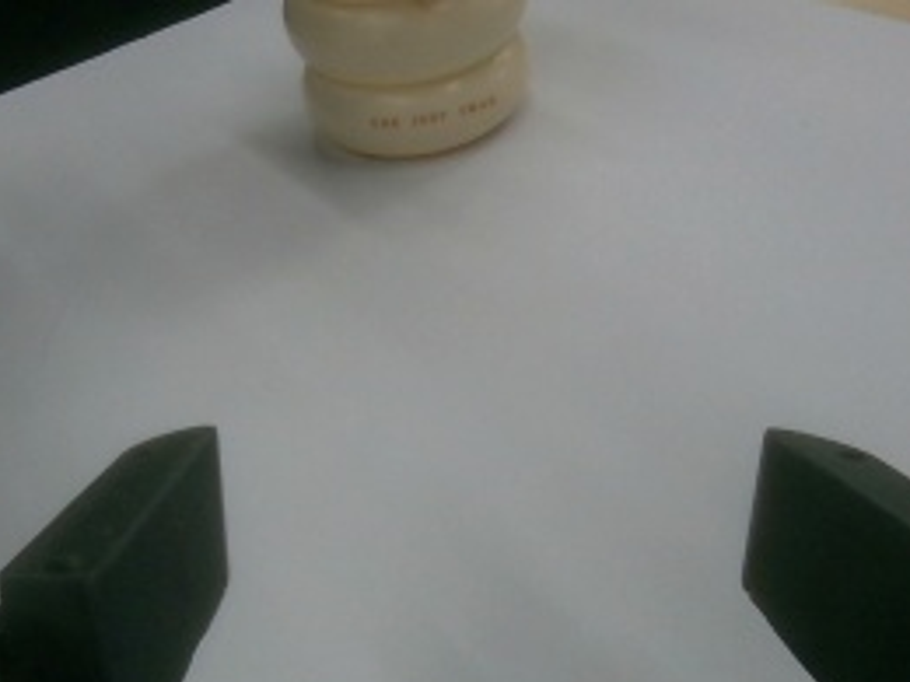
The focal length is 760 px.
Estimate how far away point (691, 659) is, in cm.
17.2
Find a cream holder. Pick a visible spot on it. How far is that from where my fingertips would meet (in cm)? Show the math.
Where the fingertips would meet: pixel (475, 464), depth ≈ 11.2 cm
Cream holder: pixel (418, 68), depth ≈ 29.7 cm
Forward = object depth − fingertip depth = 29.7 − 11.2 = 18.5 cm
Right of the fingertips ≈ -0.8 cm
Down from the fingertips ≈ -14.4 cm
Distance = √(forward² + right² + down²) = √(18.5² + (-0.8)² + (-14.4)²) = 23.5 cm
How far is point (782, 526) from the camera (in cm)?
9.4
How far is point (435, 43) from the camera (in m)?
0.29
